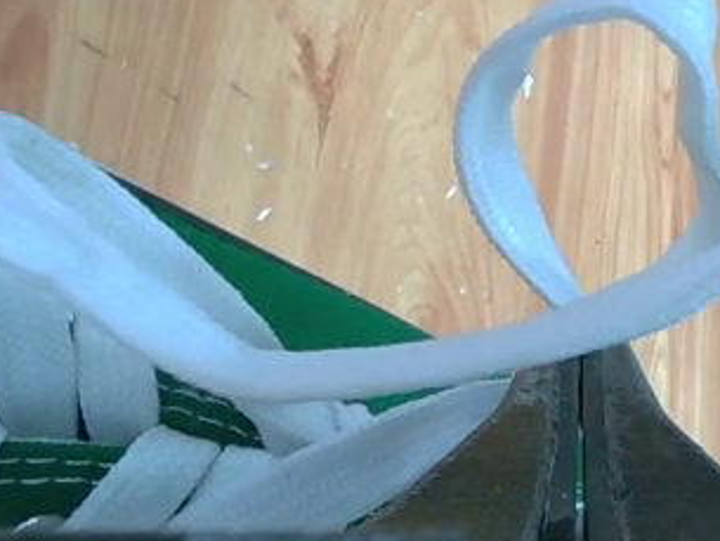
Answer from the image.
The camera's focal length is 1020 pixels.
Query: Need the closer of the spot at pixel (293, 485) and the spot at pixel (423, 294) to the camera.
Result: The spot at pixel (293, 485)
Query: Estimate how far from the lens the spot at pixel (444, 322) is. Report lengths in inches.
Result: 10 in
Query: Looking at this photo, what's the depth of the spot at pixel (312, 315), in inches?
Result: 7 in
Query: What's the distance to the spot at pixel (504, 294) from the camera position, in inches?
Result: 10 in
